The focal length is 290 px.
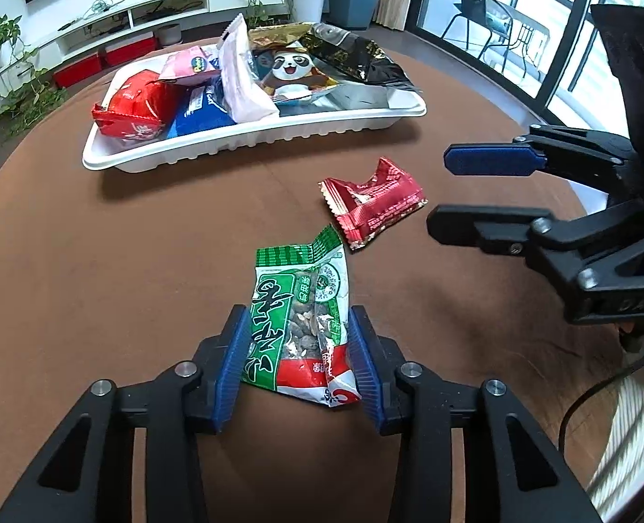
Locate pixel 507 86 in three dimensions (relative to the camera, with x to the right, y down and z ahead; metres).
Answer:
(1.505, -1.319, 1.609)

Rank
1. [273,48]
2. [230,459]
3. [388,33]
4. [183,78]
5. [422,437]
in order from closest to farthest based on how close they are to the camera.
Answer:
[422,437] → [230,459] → [183,78] → [273,48] → [388,33]

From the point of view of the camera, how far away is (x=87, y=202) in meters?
0.154

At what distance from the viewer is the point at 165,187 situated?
0.169 meters

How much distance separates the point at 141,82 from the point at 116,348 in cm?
17.4

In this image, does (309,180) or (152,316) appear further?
(309,180)

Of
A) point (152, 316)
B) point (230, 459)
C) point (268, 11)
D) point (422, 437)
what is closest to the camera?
point (422, 437)

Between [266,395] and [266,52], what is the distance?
0.239 meters

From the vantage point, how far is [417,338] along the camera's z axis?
5.57 inches

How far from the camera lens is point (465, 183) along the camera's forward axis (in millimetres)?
211

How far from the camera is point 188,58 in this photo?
0.158 metres

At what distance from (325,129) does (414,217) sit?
93mm

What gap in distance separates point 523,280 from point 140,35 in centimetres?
201.6

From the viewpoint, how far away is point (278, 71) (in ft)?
0.612

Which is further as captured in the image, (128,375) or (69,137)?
(69,137)

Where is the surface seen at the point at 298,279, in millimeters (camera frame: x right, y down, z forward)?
(-10, 8, 127)

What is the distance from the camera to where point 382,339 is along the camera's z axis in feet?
0.320

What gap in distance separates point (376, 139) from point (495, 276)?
0.466 ft

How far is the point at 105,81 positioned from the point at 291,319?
39.1 cm

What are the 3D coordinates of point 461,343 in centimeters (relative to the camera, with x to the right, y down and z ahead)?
(7.8, 4.6, 14.2)

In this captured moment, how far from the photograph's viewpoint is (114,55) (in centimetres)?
105.9

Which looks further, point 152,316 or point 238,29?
point 238,29

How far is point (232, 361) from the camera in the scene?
0.085m
